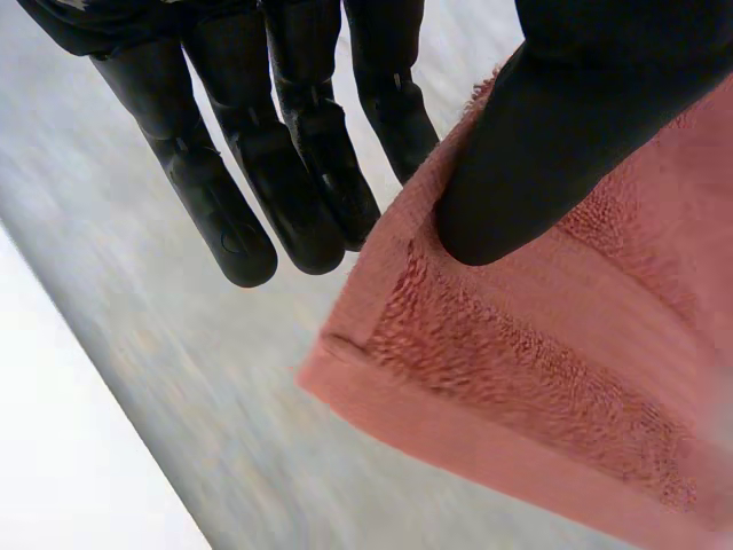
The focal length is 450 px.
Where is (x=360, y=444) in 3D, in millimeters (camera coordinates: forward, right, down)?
(532, -9, 196)

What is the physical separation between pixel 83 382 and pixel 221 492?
21.8 centimetres

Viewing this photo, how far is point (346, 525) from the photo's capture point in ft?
1.692

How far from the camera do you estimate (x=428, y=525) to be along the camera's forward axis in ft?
1.649

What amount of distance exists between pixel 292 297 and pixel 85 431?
28.2cm

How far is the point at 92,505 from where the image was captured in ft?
1.535

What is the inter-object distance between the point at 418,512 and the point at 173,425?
1.060 feet

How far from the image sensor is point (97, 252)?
60.9cm

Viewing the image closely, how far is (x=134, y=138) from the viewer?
61.7 centimetres

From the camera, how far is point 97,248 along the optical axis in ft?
2.001

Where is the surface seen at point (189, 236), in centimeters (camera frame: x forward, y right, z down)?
(60.2, -23.9, -5.7)

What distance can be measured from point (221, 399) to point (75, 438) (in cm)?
16.1

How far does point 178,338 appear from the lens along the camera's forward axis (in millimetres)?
589

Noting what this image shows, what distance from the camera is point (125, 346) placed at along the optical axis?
23.46 inches

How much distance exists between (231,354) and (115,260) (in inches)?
8.27

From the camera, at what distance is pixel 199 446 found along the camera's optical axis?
1.847 feet

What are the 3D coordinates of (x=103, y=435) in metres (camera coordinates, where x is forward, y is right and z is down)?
(0.524, -0.310, 0.185)
